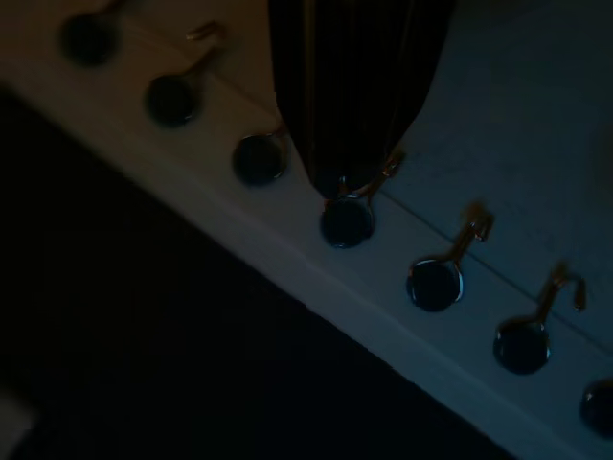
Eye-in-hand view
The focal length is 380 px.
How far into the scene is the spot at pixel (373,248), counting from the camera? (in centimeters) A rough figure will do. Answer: ~15 centimeters.
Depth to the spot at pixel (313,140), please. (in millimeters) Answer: ~79 millimeters.
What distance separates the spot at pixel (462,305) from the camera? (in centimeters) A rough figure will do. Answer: ~15 centimeters.
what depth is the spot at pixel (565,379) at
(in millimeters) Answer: ~147 millimeters.
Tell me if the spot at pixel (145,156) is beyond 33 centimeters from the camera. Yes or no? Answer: No.
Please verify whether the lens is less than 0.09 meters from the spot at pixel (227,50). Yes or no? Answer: No.
